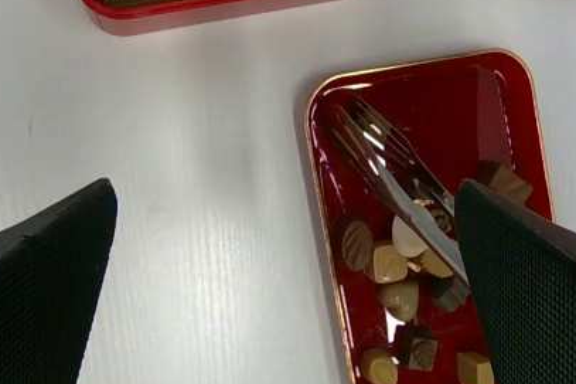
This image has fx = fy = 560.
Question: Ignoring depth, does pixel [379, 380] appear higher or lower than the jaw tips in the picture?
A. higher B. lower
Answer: B

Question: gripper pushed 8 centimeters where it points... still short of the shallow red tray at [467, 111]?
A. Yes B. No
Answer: A

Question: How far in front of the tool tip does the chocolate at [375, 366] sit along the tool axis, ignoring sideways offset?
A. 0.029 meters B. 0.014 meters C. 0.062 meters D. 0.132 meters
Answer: A

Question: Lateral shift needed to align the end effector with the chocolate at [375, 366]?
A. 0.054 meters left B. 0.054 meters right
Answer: B

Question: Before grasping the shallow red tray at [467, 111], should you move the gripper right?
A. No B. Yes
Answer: B

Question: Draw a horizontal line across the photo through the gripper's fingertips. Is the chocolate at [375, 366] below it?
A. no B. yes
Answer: B

